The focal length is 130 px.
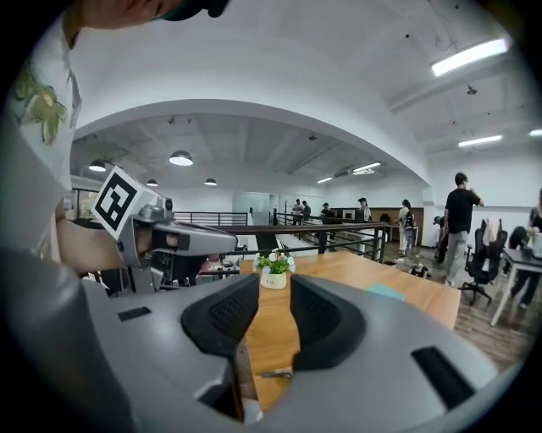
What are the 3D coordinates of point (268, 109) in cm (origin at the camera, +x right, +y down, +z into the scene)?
(-7.3, -101.7, 104.5)

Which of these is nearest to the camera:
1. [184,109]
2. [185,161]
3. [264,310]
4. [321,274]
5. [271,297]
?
[264,310]

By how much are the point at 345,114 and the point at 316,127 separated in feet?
1.633

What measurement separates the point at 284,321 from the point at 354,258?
2.792ft

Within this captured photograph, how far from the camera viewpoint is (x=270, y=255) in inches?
21.83

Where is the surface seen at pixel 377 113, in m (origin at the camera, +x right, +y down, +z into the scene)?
(1.752, -1.715, 1.493)

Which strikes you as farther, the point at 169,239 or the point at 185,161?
the point at 185,161

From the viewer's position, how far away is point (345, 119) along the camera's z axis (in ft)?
4.162

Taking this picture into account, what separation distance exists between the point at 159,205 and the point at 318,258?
103.2 centimetres

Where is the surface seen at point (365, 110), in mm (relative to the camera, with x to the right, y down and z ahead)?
(1395, -1598, 1400)

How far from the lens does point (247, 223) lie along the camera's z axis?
630.5cm

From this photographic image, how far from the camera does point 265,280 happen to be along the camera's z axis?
1.802 ft

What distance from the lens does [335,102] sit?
1.232 m

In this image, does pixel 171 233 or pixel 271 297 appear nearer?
pixel 171 233

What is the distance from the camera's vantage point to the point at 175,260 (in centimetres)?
14.8

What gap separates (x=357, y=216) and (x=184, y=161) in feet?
13.079

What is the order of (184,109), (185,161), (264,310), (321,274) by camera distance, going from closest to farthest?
1. (264,310)
2. (321,274)
3. (184,109)
4. (185,161)

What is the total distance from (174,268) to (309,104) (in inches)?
66.51

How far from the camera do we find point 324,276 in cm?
67.4

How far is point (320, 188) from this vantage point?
19.139 feet

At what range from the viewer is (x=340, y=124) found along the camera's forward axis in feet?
4.049

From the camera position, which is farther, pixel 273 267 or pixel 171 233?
pixel 273 267

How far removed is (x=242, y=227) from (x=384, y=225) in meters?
2.002
